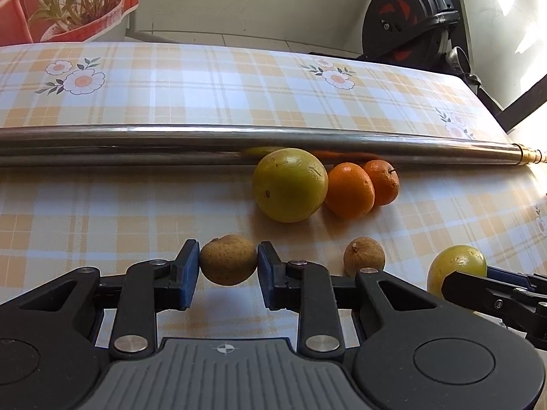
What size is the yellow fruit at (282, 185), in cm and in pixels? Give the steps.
True span: about 4.7 cm
Opposite edges: (252, 185), (327, 185)
Span in pixels = 327 - 252 = 75 px
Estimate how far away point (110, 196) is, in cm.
20.0
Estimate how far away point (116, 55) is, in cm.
30.6
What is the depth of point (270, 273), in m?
0.112
